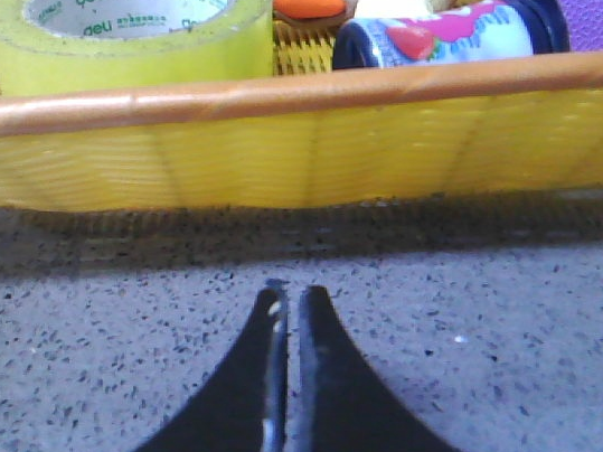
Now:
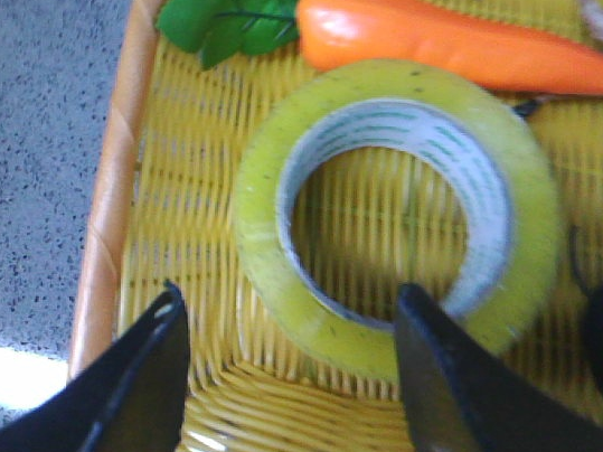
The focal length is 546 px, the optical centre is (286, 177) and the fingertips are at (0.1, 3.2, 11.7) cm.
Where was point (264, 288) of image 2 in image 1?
[2, 29]
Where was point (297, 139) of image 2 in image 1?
out of view
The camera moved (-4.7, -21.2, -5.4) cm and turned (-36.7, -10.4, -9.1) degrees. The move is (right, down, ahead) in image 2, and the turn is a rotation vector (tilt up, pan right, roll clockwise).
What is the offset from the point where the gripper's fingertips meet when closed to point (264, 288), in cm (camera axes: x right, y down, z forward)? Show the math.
Match in image 1: (2, 29)
Lens distortion: small
Corrected for the turn = (2, 29) rotated by (36.7, 10.4, 9.1) degrees = (75, -539)
Shift in y = -539 − 288 = -827 px
Pixels from centre = -539 − 177 = -716 px
Depth = (focal length × move down − pixels from centre × move ahead) / shift = (546 × (-21.2) − (-716) × (-5.4)) / (-827) = (-11575.2 − 3866.4) / (-827) = -15441.6 / (-827) = 18.7 cm
Right of the camera = (x − centre x) × depth / focal length = (264 − 286) × 18.7 / 546 = -0.8 cm
Down from the camera = (y − centre y) × depth / focal length = (288 − 177) × 18.7 / 546 = 3.8 cm
From the fingertips = (right, down, depth) − fingertips = (-0.8, 3.8, 18.7) − (0.1, 3.2, 11.7) = (-0.9, 0.6, 7.0) cm
Would closing now pinch that exact spot? no
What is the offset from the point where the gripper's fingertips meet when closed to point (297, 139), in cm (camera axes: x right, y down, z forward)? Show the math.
Match in image 1: out of view, so can't triangulate
Depth ≈ 20.1 cm
Right of the camera = (x − centre x) × depth / focal length = (297 − 286) × 20.1 / 546 = 0.4 cm
Down from the camera = (y − centre y) × depth / focal length = (139 − 177) × 20.1 / 546 = -1.4 cm
From the fingertips = (right, down, depth) − fingertips = (0.4, -1.4, 20.1) − (0.1, 3.2, 11.7) = (0.3, -4.6, 8.4) cm
Would closing now pinch that exact spot? no
